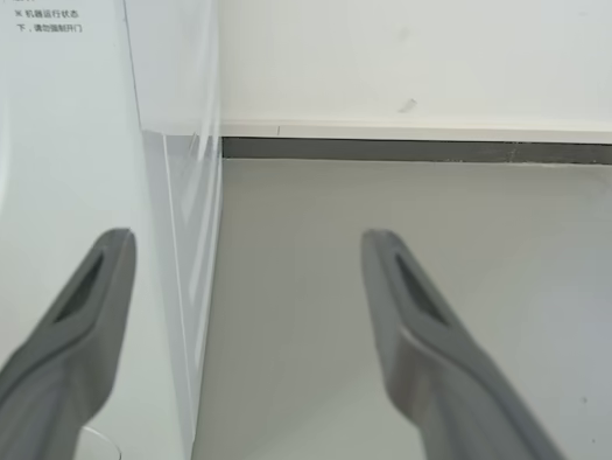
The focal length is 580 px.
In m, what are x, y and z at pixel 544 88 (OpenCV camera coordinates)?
(0.376, -0.227, 0.953)

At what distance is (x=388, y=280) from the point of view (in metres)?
0.102

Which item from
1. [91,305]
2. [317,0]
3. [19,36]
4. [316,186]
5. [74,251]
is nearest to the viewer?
[91,305]

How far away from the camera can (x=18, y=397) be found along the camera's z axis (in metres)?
0.073

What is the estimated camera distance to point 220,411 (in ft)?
2.106

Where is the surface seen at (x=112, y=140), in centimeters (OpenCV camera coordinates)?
(-10.1, -4.7, 29.0)

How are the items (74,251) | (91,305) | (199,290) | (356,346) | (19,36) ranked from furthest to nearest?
(356,346), (199,290), (74,251), (19,36), (91,305)

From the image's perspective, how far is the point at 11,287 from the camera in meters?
0.358

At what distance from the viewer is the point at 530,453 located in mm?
72

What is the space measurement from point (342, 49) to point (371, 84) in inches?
3.05

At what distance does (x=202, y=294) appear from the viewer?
2.058ft

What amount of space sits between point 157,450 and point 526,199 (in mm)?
721

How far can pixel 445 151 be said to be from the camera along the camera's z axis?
1.023 metres

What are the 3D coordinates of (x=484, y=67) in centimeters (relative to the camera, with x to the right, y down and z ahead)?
(27.5, -25.6, 92.5)

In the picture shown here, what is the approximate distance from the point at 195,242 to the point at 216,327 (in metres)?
0.231

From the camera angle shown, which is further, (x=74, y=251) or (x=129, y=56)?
(x=74, y=251)

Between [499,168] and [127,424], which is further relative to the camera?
[499,168]

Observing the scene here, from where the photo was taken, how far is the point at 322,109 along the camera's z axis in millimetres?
964

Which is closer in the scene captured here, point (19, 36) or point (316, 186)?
point (19, 36)

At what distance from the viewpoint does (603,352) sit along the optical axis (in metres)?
0.748

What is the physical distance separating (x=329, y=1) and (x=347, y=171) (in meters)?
0.290

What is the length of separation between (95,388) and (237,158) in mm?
954
